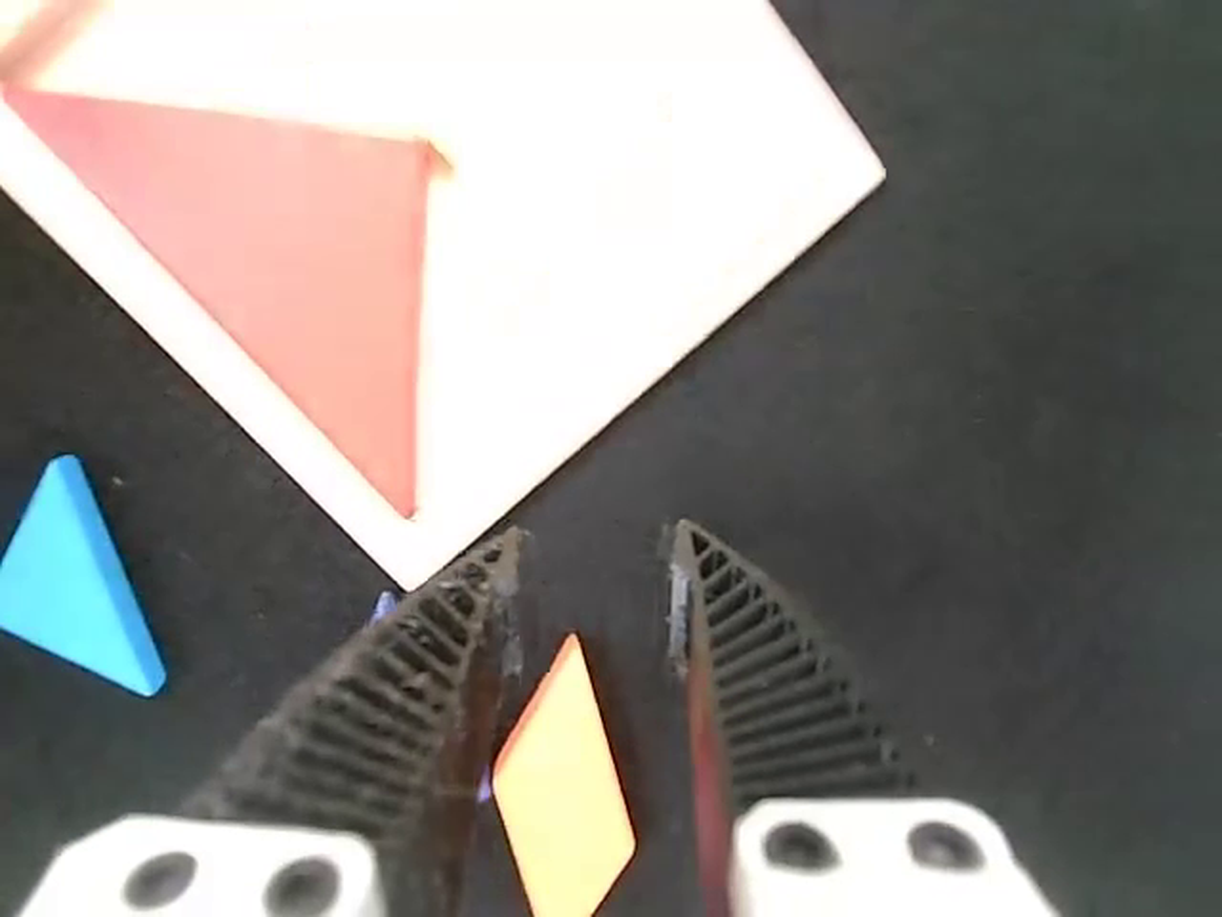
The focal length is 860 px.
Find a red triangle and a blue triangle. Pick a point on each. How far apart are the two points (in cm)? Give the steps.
Red triangle: pixel (289, 230), depth: about 15.8 cm
Blue triangle: pixel (77, 575), depth: about 15.9 cm
Offset across the image: about 7.4 cm
Depth offset = 15.9 - 15.8 = 0.1 cm
Straight-line distance = sqrt(offset across the image^2 + depth offset^2) = sqrt(7.4^2 + 0.1^2) = 7.4 cm
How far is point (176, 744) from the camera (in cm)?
17.8
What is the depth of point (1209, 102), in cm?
17.4
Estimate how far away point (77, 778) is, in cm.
17.7
